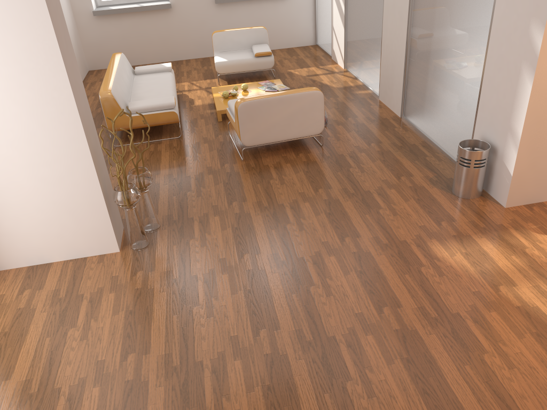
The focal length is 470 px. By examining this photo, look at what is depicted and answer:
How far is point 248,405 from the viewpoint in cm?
250

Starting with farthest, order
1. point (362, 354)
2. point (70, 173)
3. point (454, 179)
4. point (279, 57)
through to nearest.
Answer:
1. point (279, 57)
2. point (454, 179)
3. point (70, 173)
4. point (362, 354)

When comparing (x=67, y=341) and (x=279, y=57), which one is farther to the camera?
(x=279, y=57)

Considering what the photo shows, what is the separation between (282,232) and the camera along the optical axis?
12.6ft

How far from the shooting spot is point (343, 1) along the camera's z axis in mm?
7143

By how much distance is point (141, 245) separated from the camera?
3.74 meters

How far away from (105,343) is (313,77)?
5507 millimetres

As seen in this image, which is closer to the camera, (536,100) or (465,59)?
(536,100)

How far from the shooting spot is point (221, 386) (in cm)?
261

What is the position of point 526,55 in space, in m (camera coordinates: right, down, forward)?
(1.81, -1.07, 3.39)

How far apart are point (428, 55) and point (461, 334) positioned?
10.2 ft

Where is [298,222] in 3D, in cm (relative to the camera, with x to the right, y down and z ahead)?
(21, 15, 394)

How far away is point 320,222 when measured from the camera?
3923 millimetres

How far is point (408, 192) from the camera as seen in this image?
167 inches

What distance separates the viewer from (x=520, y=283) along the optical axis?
314 centimetres

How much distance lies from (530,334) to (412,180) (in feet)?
6.32

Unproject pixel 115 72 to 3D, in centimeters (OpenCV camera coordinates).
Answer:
(-196, -165, 590)

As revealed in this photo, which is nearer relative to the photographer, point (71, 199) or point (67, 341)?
point (67, 341)

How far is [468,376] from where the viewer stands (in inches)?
101

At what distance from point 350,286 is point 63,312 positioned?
6.42 ft

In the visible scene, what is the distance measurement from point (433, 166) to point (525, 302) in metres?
1.90

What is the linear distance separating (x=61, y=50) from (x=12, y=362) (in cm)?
194

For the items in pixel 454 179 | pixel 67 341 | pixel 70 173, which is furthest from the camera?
pixel 454 179
